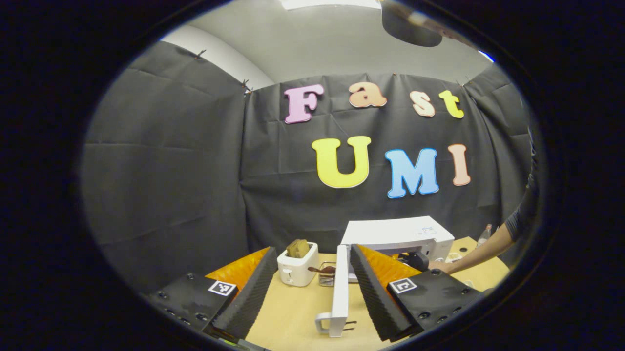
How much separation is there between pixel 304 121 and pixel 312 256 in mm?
854

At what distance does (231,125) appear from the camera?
845 mm

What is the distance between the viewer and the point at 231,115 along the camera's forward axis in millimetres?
844

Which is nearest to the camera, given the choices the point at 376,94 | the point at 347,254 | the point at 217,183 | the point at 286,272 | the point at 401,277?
the point at 401,277

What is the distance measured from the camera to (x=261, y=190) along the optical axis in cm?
90.7

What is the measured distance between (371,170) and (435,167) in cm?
44.5

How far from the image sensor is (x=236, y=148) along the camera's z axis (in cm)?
88.7

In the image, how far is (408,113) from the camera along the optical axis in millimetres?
787

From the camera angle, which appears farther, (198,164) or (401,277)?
(198,164)

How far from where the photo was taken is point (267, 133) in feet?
3.078

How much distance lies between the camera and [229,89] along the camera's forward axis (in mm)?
794

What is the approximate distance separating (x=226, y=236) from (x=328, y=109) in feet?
3.460

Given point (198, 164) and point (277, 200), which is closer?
point (198, 164)

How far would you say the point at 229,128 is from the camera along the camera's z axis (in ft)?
2.734

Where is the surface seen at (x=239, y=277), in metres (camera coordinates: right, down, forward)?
(-0.052, 0.079, 0.080)

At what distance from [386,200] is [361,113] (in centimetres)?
61.0

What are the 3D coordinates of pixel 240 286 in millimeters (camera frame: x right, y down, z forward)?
(-46, 79, 69)

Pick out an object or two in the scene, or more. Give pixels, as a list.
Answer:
- wooden table (293, 311)
